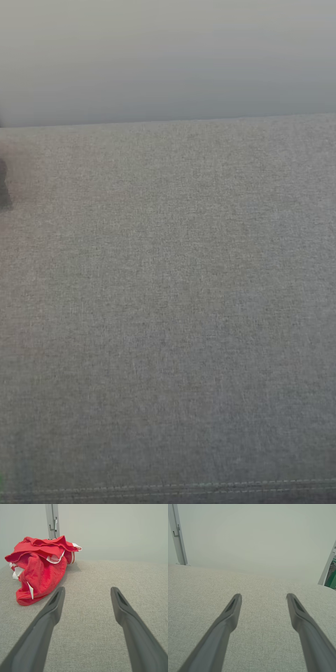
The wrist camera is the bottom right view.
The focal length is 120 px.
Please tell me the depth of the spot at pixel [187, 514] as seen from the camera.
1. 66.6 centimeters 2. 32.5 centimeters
1
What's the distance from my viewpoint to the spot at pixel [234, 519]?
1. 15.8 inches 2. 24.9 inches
2
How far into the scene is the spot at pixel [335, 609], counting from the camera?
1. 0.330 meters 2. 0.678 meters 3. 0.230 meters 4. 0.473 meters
1
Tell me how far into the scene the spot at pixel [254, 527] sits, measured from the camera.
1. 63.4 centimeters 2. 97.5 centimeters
1
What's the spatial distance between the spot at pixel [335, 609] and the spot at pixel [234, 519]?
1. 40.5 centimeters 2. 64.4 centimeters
2
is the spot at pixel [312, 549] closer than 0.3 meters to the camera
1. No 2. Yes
1
